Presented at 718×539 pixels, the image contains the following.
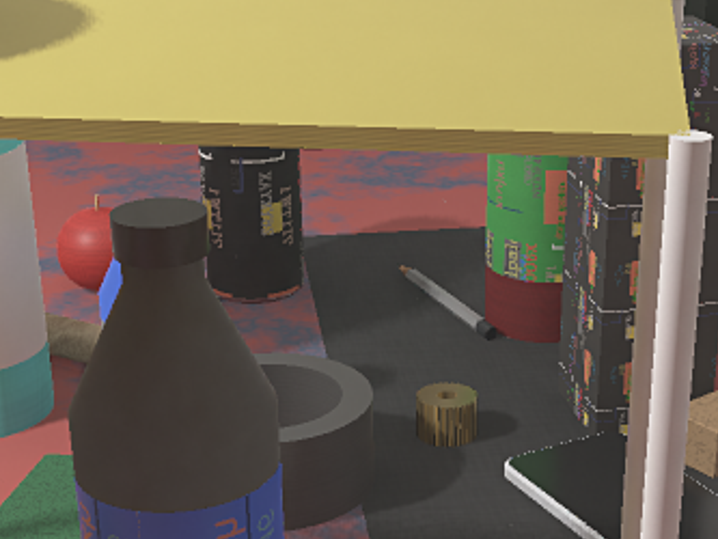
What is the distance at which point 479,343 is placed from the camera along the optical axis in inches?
35.74

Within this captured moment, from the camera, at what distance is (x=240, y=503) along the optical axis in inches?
18.07

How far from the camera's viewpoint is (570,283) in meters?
0.804

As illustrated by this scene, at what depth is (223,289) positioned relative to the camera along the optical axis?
978 millimetres

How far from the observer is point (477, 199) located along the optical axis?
1185 millimetres

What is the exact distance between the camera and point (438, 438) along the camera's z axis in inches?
30.61

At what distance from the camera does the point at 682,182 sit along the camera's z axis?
0.995ft

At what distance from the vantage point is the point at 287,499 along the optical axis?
692 mm

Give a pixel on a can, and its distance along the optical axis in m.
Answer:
(253, 220), 0.954 m
